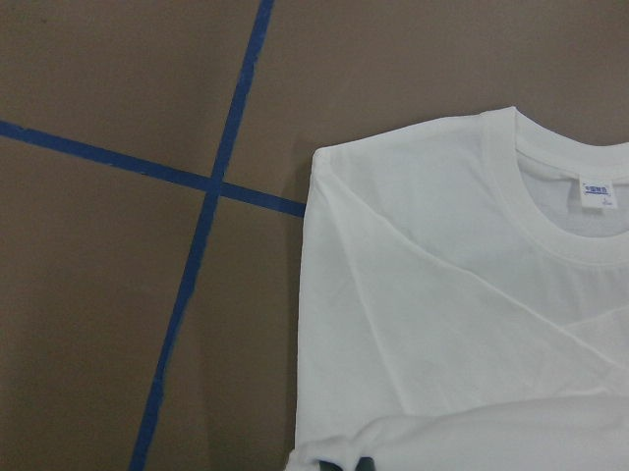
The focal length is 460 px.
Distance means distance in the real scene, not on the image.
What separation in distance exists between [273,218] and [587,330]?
0.823 feet

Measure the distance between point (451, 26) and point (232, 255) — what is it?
9.50 inches

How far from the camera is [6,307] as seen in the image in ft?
0.981

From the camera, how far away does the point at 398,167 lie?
335mm

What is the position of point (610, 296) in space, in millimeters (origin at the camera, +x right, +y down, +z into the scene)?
(227, 45, 349)

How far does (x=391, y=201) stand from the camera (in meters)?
0.332

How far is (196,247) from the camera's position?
1.039ft

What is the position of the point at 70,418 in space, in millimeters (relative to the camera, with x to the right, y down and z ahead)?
(-161, 119, 299)

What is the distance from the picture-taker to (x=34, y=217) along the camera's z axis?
305 millimetres

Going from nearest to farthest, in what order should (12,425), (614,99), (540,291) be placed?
(12,425) → (540,291) → (614,99)

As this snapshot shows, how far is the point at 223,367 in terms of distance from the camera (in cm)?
31.4

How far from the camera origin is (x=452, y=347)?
1.085 feet

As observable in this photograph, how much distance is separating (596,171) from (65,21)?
407mm

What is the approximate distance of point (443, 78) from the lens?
1.142 ft

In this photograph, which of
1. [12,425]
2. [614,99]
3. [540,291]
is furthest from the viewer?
[614,99]

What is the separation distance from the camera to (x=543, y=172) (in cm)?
35.2

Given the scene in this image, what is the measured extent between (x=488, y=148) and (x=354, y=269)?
13.9cm

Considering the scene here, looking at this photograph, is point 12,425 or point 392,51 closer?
point 12,425

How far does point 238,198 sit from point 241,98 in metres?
0.072

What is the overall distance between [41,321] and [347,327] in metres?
0.205

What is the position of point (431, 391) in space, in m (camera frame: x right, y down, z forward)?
(0.084, 0.109, 0.327)
